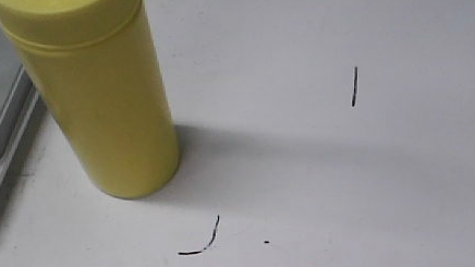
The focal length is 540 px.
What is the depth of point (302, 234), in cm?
35.8
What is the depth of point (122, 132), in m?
0.29
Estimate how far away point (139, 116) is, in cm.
29.2
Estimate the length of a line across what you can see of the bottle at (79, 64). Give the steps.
Real size ~ 6.1 cm
Edges: (34, 83), (151, 36)
Size in the image = sqrt((151 - 34)**2 + (83 - 36)**2) = 126 px
